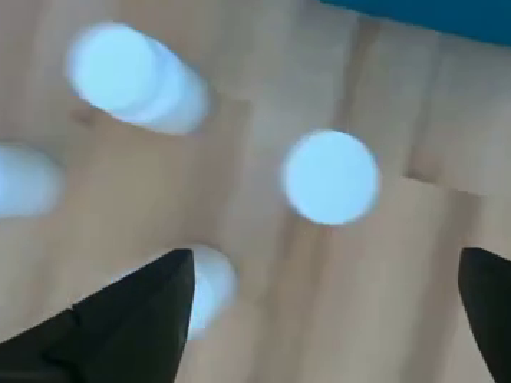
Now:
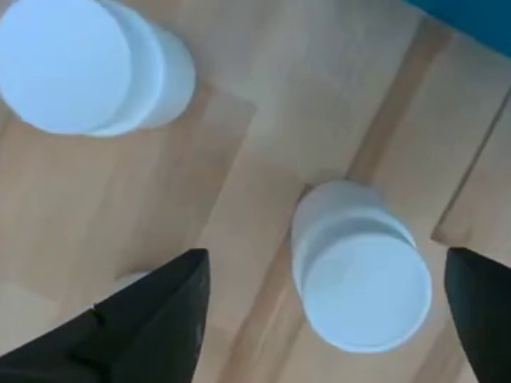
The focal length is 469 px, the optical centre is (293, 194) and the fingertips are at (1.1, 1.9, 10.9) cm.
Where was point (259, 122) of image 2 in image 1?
[256, 115]
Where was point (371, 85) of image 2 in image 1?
[330, 72]
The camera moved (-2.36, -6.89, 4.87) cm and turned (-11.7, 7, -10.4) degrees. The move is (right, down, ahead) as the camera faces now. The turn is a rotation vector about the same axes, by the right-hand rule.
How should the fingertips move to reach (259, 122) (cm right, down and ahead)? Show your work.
In image 1: (256, 115)
Lens distortion: small
With the camera's turn undone = (256, 115) rotated by (11.7, -7, 10.4) degrees = (219, -2)
Shift in y = -2 − 122 = -124 px
Pixels from centre = -2 − 194 = -196 px
Depth = (focal length × move down − pixels from centre × move ahead) ÷ shift = (469 × (-6.89) − (-196) × 4.87) ÷ (-124) = (-3231.41 − (-954.52)) ÷ (-124) = -2276.89 ÷ (-124) = 18.4 cm
Right of the camera = (x − centre x) × depth ÷ focal length = (259 − 293) × 18.4 ÷ 469 = -1.3 cm
Down from the camera = (y − centre y) × depth ÷ focal length = (122 − 194) × 18.4 ÷ 469 = -2.8 cm
Offset = (right, down, depth) − fingertips = (-1.3, -2.8, 18.4) − (1.1, 1.9, 10.9) = (-2.4, -4.7, 7.5) cm
If I closed now, would that point be between the fingertips? no
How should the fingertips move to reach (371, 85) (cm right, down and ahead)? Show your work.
In image 1: (330, 72)
Lens distortion: small
With the camera's turn undone = (330, 72) rotated by (11.7, -7, 10.4) degrees = (305, -32)
Shift in y = -32 − 85 = -117 px
Pixels from centre = -32 − 194 = -226 px
Depth = (focal length × move down − pixels from centre × move ahead) ÷ shift = (469 × (-6.89) − (-226) × 4.87) ÷ (-117) = (-3231.41 − (-1100.62)) ÷ (-117) = -2130.79 ÷ (-117) = 18.2 cm
Right of the camera = (x − centre x) × depth ÷ focal length = (371 − 293) × 18.2 ÷ 469 = 3.0 cm
Down from the camera = (y − centre y) × depth ÷ focal length = (85 − 194) × 18.2 ÷ 469 = -4.2 cm
Offset = (right, down, depth) − fingertips = (3.0, -4.2, 18.2) − (1.1, 1.9, 10.9) = (1.9, -6.1, 7.3) cm
If I closed now, would that point be between the fingertips? no
